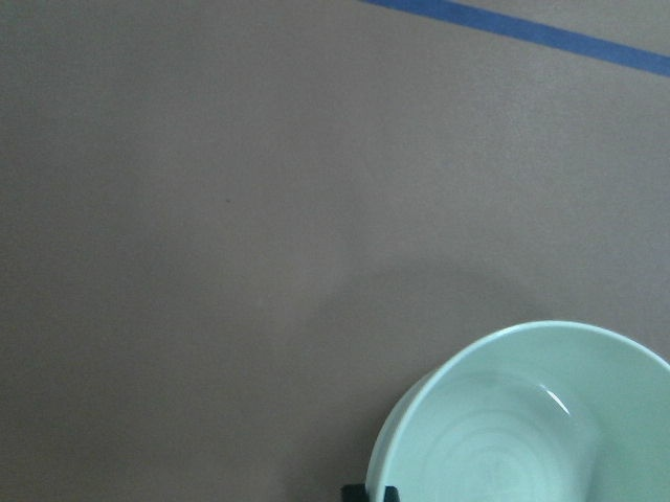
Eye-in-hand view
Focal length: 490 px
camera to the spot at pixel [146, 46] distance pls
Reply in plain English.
18.5 cm from the camera.
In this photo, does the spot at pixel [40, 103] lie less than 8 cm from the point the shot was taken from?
No
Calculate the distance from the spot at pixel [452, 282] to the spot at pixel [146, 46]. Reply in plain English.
14.7 cm
